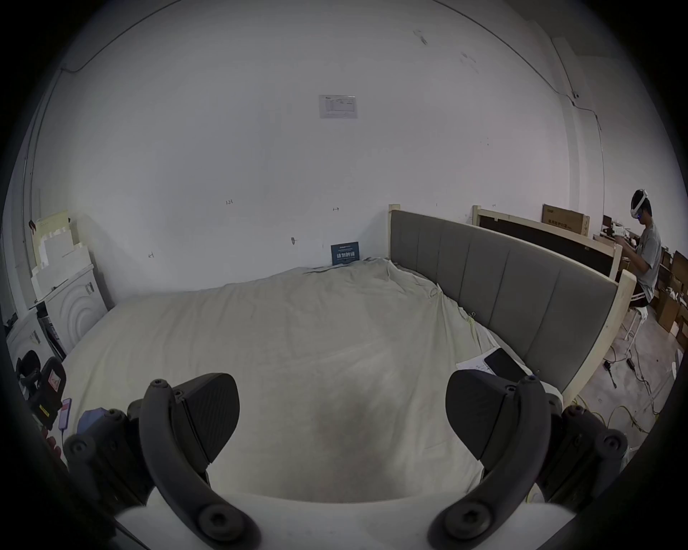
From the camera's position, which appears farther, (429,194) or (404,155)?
(429,194)

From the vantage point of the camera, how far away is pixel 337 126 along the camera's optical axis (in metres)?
0.98

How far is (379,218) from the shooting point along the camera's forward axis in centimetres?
126.4

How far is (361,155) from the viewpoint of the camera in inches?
42.54

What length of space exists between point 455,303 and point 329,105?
3.996 feet

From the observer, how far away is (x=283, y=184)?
1039mm

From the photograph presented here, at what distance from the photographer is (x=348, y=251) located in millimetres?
1287

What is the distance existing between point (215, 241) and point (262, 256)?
0.31 m

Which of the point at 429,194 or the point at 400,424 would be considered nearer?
the point at 400,424

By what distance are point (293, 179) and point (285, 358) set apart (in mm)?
931

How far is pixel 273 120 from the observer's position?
2.872 ft

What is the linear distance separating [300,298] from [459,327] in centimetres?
63.4

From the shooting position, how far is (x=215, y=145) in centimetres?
83.8

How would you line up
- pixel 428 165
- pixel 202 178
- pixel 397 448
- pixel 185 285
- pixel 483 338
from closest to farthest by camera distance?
pixel 397 448 → pixel 483 338 → pixel 202 178 → pixel 185 285 → pixel 428 165

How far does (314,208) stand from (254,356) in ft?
2.86

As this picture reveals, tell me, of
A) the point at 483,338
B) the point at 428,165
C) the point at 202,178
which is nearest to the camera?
the point at 483,338

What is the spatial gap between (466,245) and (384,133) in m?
0.92

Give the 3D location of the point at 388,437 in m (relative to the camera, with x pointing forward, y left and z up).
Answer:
(0.322, -0.089, -0.326)

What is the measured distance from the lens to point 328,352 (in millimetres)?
560

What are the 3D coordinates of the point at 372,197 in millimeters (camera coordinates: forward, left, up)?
(1198, -174, 488)

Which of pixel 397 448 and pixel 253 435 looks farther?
pixel 253 435

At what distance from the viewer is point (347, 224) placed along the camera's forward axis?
48.14 inches

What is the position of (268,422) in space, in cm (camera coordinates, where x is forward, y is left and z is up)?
(35.9, 17.1, -32.9)
